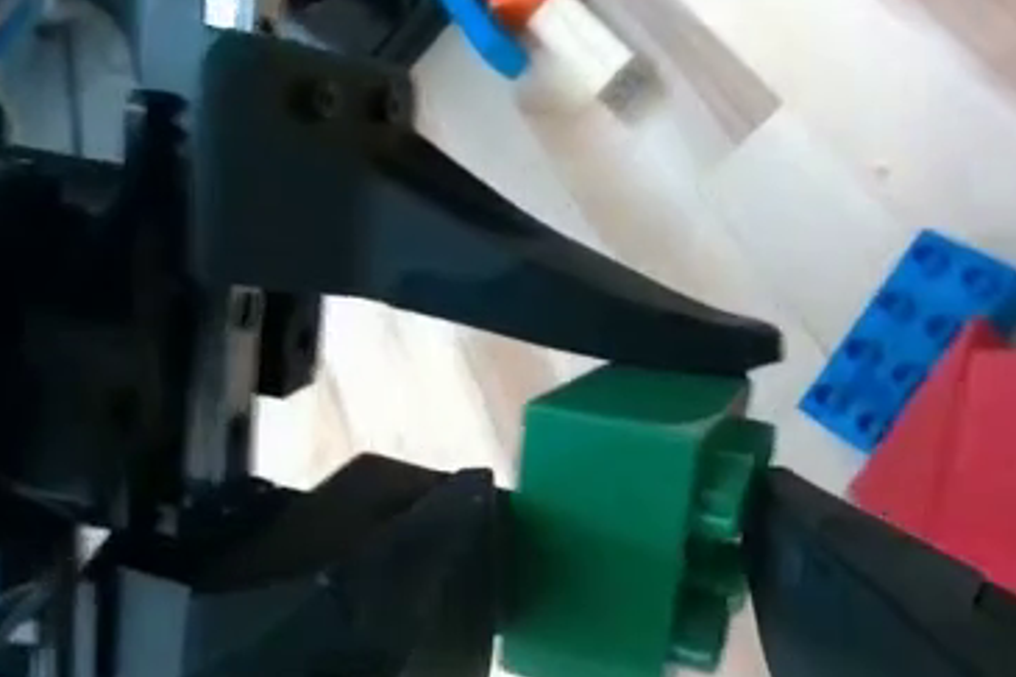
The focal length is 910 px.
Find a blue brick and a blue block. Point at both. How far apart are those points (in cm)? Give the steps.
Blue brick: pixel (505, 54), depth ≈ 42.3 cm
Blue block: pixel (950, 282), depth ≈ 24.8 cm
Difference in the image plane ≈ 17.7 cm
Depth difference = 42.3 - 24.8 = 17.5 cm
Distance = √(difference in the image plane² + depth difference²) = √(17.7² + 17.5²) = 24.9 cm
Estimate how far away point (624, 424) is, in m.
0.102
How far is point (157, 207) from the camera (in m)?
0.127
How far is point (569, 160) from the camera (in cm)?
39.6
